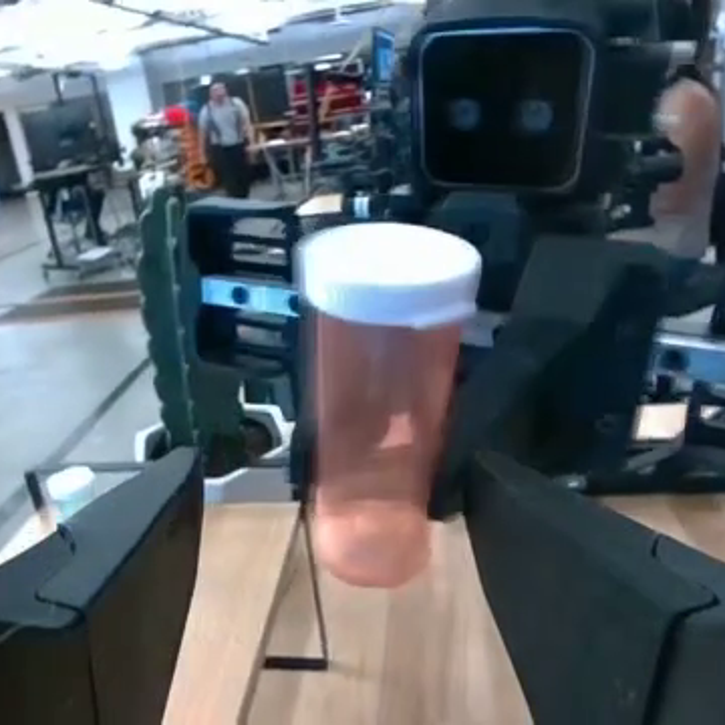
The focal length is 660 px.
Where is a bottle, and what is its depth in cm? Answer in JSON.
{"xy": [373, 436], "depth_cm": 11.3}
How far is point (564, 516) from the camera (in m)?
0.080
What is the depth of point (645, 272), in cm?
16.5
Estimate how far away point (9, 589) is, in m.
0.061
